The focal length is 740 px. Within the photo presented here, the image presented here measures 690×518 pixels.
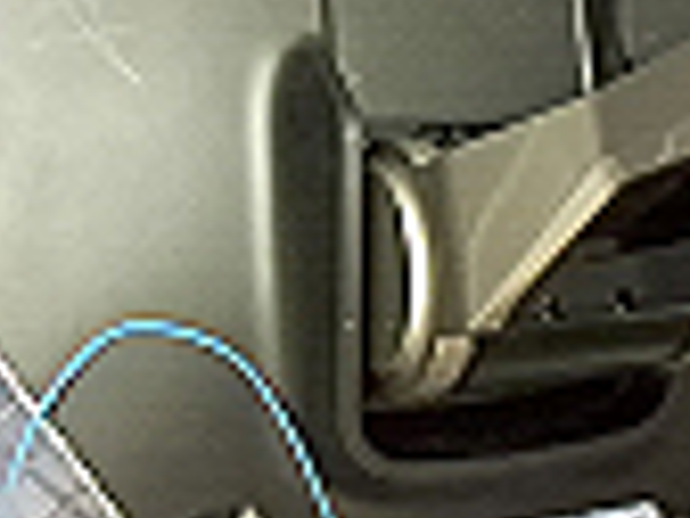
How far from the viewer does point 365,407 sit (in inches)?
15.34

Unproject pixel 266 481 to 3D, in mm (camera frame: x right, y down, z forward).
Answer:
(-40, 112, 373)

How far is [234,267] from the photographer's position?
14.31 inches

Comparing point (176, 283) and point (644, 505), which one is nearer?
point (176, 283)

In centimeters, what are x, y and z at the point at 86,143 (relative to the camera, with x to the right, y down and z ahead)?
(-12.1, -5.4, 33.9)

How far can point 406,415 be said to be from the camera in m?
0.424

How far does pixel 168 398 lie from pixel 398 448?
0.396 ft

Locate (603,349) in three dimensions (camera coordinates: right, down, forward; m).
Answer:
(0.121, 0.042, 0.348)

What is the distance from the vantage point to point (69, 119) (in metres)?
0.337

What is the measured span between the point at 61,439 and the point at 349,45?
0.258 meters

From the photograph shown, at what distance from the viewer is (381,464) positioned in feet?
1.202

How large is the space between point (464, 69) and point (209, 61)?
0.164m

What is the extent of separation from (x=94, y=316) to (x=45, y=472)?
38.7 centimetres

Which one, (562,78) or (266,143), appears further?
(562,78)

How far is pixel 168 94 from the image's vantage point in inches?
13.84

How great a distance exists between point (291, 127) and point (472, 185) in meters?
0.113

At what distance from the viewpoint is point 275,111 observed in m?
0.365

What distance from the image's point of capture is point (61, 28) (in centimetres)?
33.5

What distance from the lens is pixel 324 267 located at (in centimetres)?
35.3

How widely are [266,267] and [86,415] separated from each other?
0.360ft

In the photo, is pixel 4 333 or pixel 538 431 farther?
pixel 538 431
